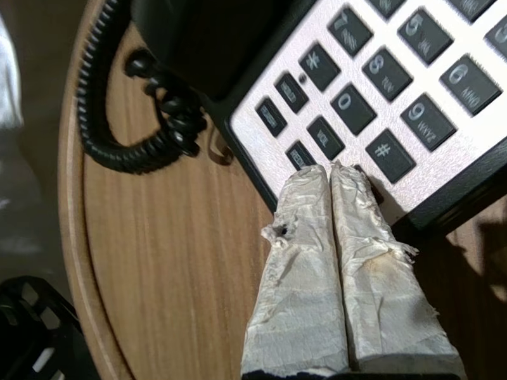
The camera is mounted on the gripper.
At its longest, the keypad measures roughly 1.5 cm.
